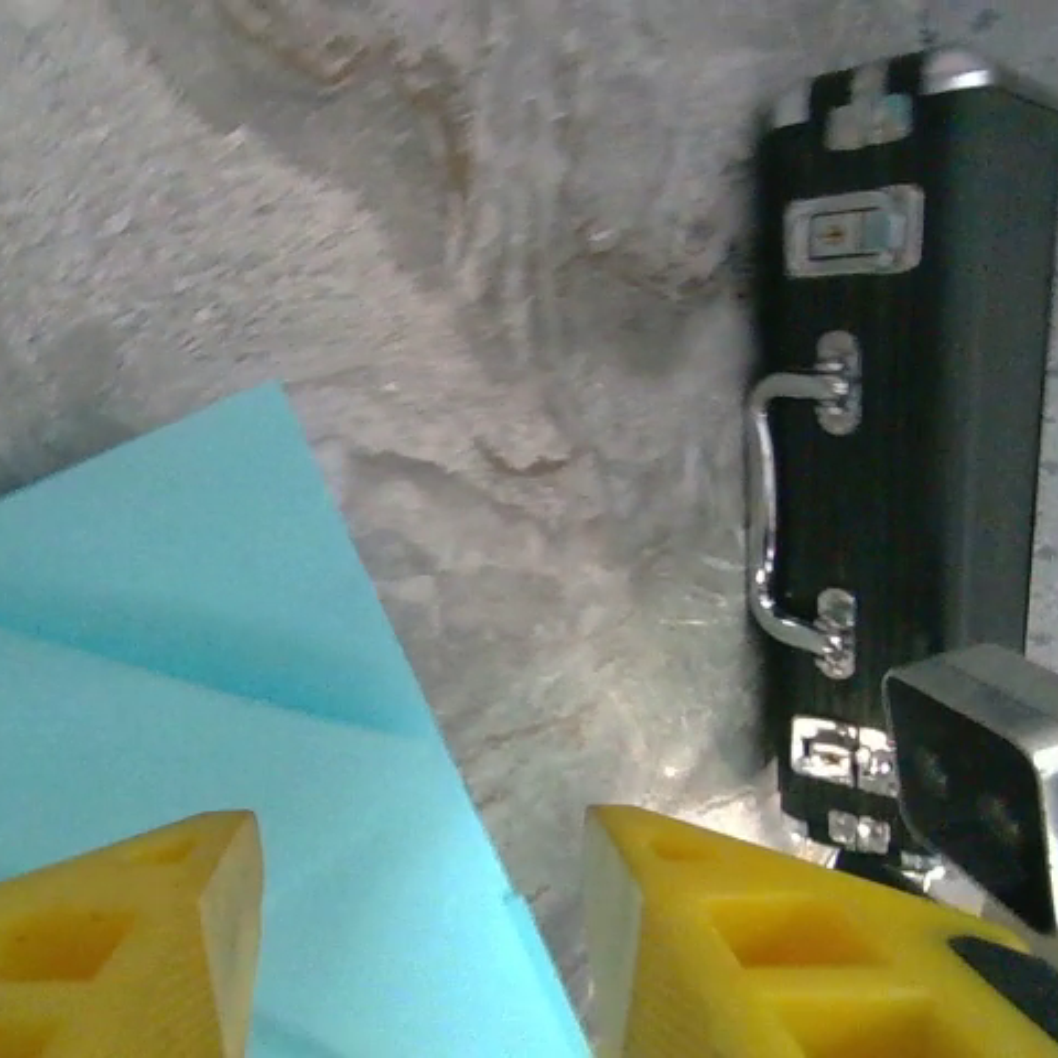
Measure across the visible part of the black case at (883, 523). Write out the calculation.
Actual span ≈ 28.8 cm
Opposite edges: (859, 850), (918, 57)
Span in pixels = √((918 − 859)² + (850 − 57)²) = 795 px
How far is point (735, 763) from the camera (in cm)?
35.2
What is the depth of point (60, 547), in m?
0.133
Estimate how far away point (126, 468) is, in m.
0.140
